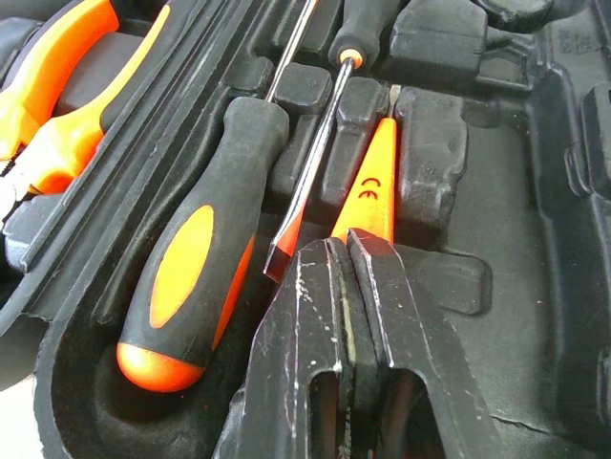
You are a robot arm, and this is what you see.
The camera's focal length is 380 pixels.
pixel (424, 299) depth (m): 0.081
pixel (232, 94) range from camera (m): 0.129
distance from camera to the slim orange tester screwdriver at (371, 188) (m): 0.109
